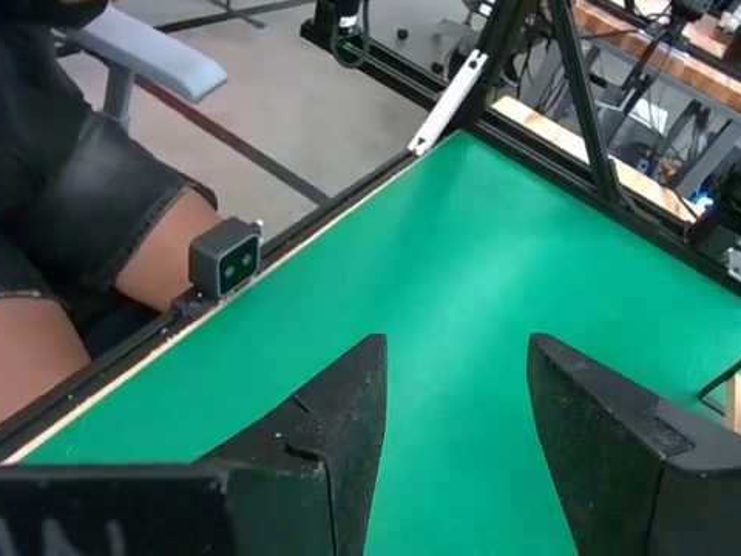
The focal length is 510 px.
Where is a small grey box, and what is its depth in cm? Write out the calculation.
Pixel: (224, 258)
Edges: (190, 280), (261, 233)
Size in the image = √((261 − 190)² + (280 − 233)²) = 85 px
Actual size ≈ 6.1 cm
Depth = focal length × actual size / size in the image = 510 × 6.1 / 85 = 36.6 cm
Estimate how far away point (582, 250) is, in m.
0.594
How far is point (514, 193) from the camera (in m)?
0.632
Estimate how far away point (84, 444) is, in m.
0.289
